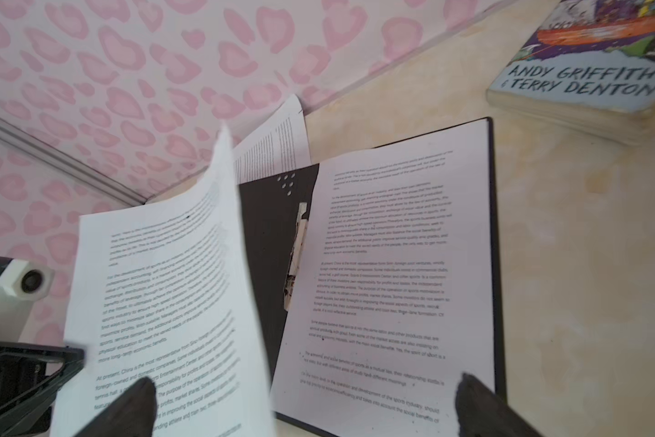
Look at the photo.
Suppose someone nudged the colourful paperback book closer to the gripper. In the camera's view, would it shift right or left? left
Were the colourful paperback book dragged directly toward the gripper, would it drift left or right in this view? left
